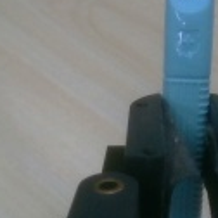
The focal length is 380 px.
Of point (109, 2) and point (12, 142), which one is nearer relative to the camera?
point (12, 142)

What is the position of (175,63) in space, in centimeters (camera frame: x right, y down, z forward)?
(1.6, -1.1, 9.0)

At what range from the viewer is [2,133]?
215 millimetres

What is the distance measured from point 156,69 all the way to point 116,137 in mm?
54

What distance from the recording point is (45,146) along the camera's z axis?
0.209 meters

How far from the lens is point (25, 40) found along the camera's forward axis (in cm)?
25.5

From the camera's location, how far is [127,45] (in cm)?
24.8

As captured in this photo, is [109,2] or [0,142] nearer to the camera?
[0,142]

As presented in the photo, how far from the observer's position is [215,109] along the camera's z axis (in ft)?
0.302

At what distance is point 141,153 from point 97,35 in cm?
18.9

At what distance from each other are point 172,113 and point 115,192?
0.107 feet

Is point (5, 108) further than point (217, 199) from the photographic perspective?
Yes

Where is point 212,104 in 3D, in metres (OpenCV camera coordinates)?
(0.027, -0.001, 0.097)

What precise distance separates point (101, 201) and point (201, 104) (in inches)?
1.54

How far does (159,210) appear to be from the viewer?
0.075 meters

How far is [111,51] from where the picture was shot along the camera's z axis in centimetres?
24.6

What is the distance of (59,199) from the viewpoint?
0.628 ft
